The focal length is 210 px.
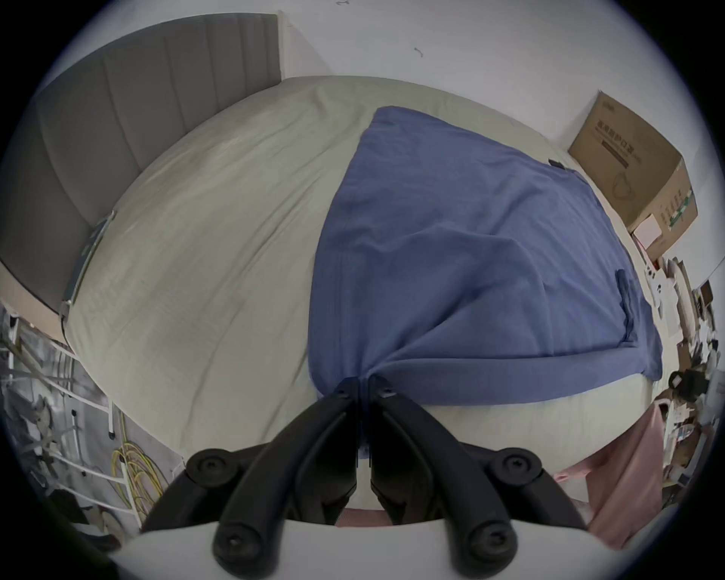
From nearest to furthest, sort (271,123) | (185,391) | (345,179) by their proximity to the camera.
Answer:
1. (185,391)
2. (345,179)
3. (271,123)

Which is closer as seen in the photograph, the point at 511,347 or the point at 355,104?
the point at 511,347

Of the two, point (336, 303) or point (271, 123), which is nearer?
point (336, 303)

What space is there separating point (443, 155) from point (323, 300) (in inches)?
10.45

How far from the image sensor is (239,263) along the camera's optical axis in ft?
0.481

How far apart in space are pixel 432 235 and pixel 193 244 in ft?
0.682

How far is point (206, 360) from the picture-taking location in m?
0.112

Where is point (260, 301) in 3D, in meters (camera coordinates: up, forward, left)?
(-0.007, 0.134, 0.069)

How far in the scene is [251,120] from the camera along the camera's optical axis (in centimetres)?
29.3

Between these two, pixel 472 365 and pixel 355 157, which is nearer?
pixel 472 365

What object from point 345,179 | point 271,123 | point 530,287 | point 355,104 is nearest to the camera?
point 530,287

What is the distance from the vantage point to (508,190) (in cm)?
23.1

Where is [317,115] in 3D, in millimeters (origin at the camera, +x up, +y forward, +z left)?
(312, 294, 81)

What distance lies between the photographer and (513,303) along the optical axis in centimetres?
13.5

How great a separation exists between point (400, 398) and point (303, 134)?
1.110 ft

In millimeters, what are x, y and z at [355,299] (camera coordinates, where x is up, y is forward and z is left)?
(-6, 139, 4)

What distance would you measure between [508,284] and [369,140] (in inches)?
9.84

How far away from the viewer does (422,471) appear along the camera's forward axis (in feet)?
0.154

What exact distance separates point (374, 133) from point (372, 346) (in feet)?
0.986

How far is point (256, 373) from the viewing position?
113 millimetres

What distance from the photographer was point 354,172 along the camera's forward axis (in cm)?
20.5

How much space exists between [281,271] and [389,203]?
0.112 meters

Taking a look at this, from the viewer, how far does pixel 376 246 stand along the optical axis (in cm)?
15.7
